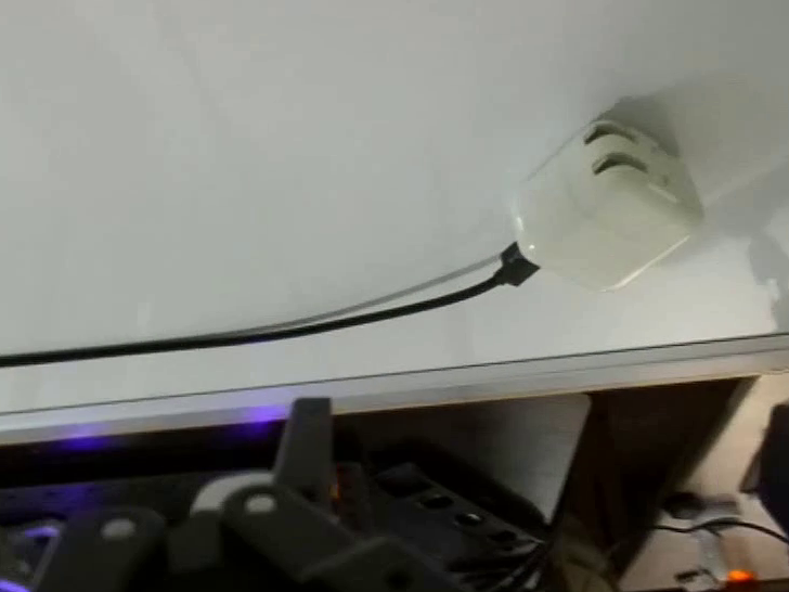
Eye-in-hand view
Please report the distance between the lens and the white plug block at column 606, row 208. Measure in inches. 9.4in.
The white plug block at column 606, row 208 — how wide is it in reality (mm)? 52mm.
